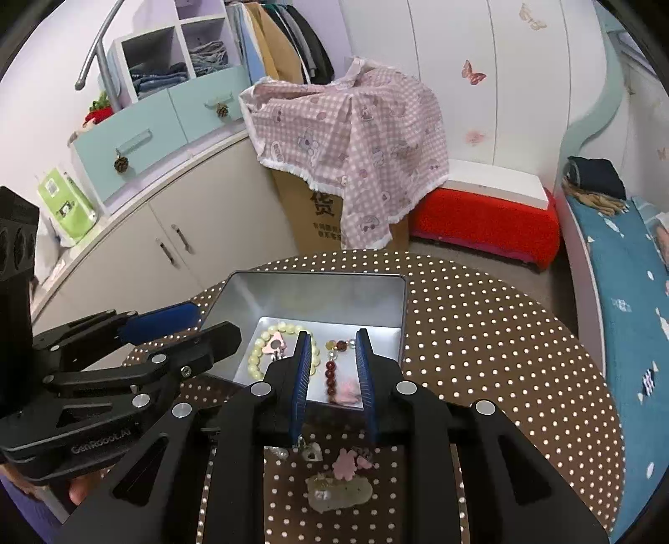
The spot at pixel (204, 374) is less than 0.3 metres from camera, true?
Yes
Not the pixel distance, the real one: how far is the spot at pixel (476, 128) from the spot at pixel (184, 211) (meters)? A rough figure will do. Tell me briefly.
Straight line: 1.37 metres.
Which is the far one, the spot at pixel (184, 211) or the spot at pixel (476, 128)? Tell me briefly.
Farther: the spot at pixel (476, 128)
How much distance separates the camera from the spot at pixel (352, 85) (meters)? A rough figure will do. Tell me briefly.
Looks like 1.02 metres.
Determine the distance from the spot at pixel (368, 186) to the spot at pixel (252, 314). Measure in meters. A rough figure will do. Answer in a sentence.
I get 0.59 metres.
By what amount is the spot at pixel (252, 314) deeper than the spot at pixel (176, 363) (meters)? A rough figure will do. Answer in a sentence.
It's 0.14 metres farther away.
What's the depth of the spot at pixel (368, 186) in this frame (meters)? A rough figure will do. Answer in a sentence.
Its depth is about 0.71 metres.
